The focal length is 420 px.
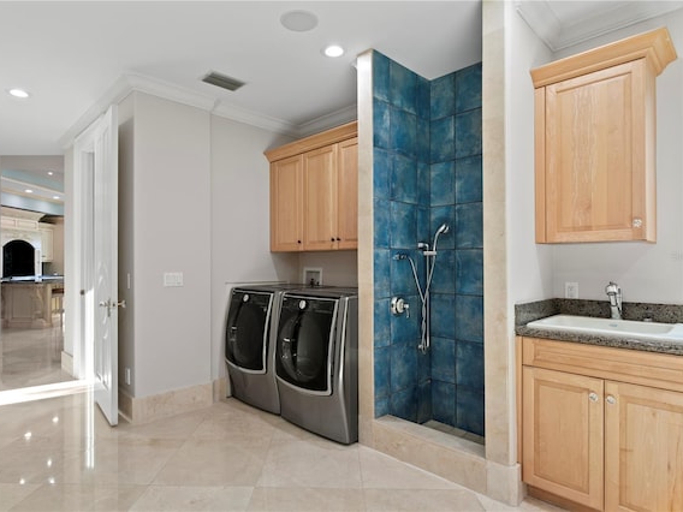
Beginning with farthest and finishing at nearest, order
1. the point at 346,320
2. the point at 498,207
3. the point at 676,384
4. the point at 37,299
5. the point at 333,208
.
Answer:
the point at 37,299 → the point at 333,208 → the point at 346,320 → the point at 498,207 → the point at 676,384

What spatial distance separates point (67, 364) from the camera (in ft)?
15.2

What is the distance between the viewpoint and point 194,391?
344 cm

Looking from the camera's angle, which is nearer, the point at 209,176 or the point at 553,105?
the point at 553,105

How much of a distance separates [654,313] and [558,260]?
1.87 feet

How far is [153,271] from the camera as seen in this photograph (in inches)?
127

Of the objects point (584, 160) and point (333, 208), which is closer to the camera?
point (584, 160)

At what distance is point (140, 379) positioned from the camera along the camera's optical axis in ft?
10.3

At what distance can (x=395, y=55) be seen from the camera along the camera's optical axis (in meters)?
2.85

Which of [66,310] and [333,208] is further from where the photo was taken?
[66,310]

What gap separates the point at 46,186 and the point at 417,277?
7938 millimetres

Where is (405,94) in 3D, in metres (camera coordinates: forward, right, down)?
(3.01, 0.46, -1.15)

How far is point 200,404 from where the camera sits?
346 centimetres

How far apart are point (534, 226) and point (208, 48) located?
91.6 inches

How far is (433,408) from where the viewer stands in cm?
318

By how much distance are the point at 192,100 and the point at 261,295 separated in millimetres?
1705

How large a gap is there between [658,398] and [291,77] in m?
2.94

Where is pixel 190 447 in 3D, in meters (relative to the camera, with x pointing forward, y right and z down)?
(2.75, -1.00, 1.27)

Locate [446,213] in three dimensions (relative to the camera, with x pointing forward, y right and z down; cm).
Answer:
(308, 76, -31)

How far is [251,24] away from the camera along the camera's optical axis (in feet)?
8.08

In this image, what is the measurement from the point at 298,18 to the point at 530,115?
144 cm

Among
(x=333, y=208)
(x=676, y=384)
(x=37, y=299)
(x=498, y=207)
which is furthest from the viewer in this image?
(x=37, y=299)

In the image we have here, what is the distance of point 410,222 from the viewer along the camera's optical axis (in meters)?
3.01
